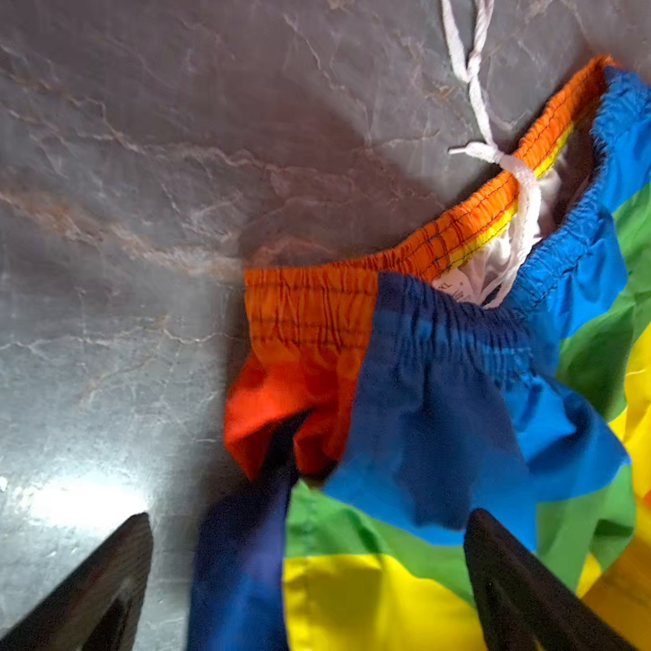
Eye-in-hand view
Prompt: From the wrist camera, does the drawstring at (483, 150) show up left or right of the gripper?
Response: Right.

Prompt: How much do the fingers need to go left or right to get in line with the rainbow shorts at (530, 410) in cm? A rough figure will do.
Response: Right 10 cm.

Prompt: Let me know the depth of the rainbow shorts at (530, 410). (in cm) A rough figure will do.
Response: 16 cm.

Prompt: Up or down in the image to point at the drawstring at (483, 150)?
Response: Up.

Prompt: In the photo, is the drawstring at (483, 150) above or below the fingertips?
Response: Above.

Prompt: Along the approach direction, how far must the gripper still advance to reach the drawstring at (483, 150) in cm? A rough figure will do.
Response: 16 cm.

